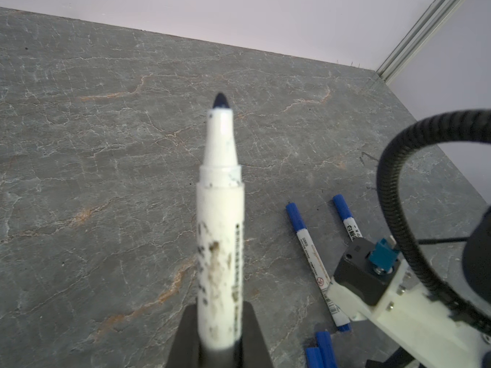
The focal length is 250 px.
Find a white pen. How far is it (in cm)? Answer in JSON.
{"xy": [220, 230], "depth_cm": 6.0}
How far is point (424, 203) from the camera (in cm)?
40.9
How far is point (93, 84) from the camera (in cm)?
35.3
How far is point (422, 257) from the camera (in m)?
0.148
